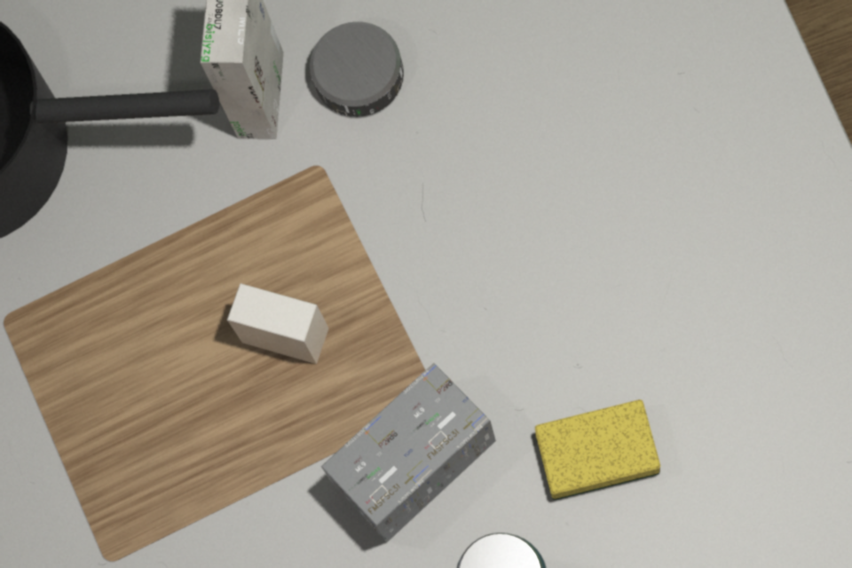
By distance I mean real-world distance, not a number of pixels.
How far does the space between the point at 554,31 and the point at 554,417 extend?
0.372 m

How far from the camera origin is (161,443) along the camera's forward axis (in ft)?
5.928

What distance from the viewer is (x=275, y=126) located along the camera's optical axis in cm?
188.0

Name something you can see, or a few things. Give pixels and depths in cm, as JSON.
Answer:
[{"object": "sponge", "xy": [597, 449], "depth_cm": 173.9}]

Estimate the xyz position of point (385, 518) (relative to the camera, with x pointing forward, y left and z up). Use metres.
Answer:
(1.692, 0.034, -0.197)

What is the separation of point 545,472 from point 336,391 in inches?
7.89

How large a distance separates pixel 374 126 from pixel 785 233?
1.283 feet

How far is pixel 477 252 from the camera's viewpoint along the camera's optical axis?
1.835 meters

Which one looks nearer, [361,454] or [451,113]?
[361,454]

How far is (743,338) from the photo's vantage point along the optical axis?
5.862ft

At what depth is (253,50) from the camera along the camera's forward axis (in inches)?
69.51

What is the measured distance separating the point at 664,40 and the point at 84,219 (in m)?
0.564

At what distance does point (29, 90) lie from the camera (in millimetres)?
1922

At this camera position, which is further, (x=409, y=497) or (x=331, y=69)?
(x=331, y=69)

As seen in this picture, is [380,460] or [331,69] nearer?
[380,460]

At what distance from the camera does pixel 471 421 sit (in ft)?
5.601

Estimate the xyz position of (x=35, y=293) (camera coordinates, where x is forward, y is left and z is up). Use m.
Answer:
(1.864, 0.361, -0.009)

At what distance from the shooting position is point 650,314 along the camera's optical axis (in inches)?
70.93
